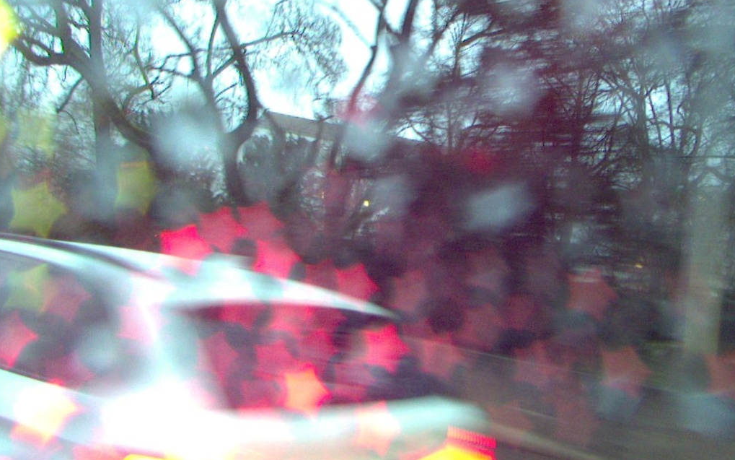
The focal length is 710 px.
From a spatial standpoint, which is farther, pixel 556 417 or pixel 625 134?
pixel 625 134

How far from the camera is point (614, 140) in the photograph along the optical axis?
842 cm

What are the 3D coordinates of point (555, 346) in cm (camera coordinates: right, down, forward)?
(222, 133, 831)

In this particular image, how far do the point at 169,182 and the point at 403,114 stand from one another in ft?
47.1

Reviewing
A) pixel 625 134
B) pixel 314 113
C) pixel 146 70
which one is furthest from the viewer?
pixel 314 113

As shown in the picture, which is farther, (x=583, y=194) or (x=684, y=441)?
(x=583, y=194)

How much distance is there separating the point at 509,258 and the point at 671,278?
1.83 metres

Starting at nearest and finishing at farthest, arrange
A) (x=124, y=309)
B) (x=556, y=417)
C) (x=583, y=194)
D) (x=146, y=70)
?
(x=124, y=309), (x=556, y=417), (x=583, y=194), (x=146, y=70)

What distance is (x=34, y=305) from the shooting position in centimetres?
266

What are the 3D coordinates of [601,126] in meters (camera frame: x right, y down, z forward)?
(2.80, -1.19, 8.52)

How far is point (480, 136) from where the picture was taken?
10.0 meters

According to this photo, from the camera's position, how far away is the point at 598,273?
9050 millimetres

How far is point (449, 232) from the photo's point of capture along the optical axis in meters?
8.94

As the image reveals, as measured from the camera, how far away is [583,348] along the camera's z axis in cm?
812

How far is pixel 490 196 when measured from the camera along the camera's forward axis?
27.7 ft

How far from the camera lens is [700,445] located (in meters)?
5.56

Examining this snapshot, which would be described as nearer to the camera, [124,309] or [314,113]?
[124,309]

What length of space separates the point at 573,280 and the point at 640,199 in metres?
1.26

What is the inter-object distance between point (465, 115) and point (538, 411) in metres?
4.73

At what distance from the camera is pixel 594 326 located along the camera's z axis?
8.04 metres

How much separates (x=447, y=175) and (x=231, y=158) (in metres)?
7.00

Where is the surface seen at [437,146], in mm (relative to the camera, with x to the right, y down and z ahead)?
(839, -954, 8514)

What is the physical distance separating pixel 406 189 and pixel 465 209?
3.12 ft
